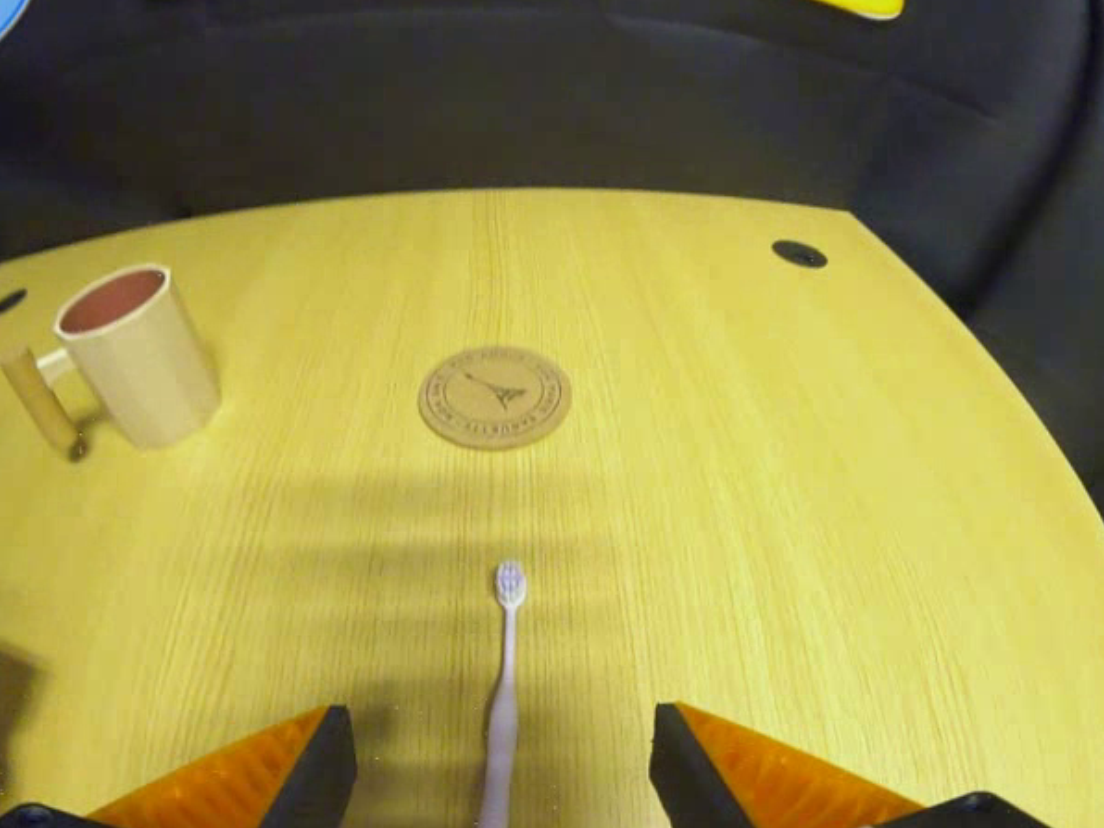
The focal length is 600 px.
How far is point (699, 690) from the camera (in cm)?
23.1
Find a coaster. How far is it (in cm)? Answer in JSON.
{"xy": [495, 397], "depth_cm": 36.3}
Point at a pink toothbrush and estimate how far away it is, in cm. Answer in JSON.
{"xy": [497, 740], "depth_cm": 21.7}
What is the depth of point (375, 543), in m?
0.294
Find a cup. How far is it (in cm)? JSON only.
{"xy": [139, 354], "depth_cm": 29.3}
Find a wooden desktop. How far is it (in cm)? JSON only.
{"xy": [806, 517], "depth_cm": 28.8}
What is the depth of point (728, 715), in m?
0.220
